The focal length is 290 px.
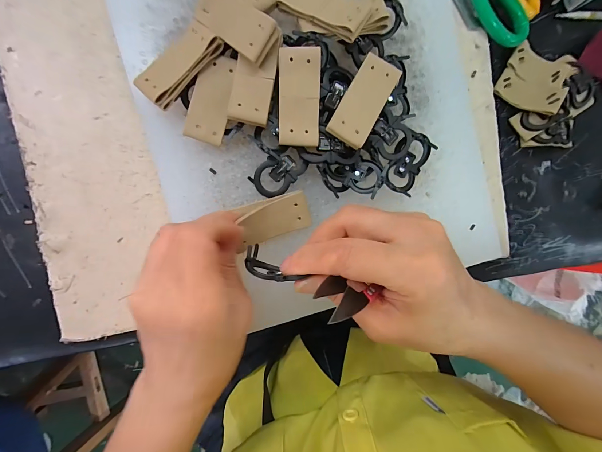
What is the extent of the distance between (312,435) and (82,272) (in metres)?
0.224

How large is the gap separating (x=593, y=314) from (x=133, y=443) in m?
1.804

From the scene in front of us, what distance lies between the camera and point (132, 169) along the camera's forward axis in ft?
0.751

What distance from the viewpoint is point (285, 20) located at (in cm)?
21.8

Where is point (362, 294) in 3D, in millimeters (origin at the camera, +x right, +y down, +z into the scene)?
(32, 35, 149)

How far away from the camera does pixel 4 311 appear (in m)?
0.241

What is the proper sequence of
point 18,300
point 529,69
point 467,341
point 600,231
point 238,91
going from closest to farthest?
point 467,341 < point 238,91 < point 18,300 < point 529,69 < point 600,231

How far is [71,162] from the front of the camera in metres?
0.222

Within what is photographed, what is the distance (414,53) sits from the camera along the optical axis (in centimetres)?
23.2

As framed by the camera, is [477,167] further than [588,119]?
No

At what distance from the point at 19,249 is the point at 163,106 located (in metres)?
0.181

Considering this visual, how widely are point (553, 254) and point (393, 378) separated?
214mm

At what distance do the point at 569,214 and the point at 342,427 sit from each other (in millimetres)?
318

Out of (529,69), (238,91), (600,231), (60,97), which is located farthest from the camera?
(600,231)

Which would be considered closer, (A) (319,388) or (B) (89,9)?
(B) (89,9)

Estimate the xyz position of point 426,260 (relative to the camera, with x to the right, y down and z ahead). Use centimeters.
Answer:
(5.8, 1.6, 13.4)

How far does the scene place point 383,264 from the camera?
134 mm

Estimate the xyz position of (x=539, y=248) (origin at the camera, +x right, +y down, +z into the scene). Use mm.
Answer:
(250, 23, 302)

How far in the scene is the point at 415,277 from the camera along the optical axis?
0.438 feet

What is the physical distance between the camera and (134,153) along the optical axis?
0.750 ft

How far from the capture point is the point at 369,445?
0.668ft

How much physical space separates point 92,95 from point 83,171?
0.191ft
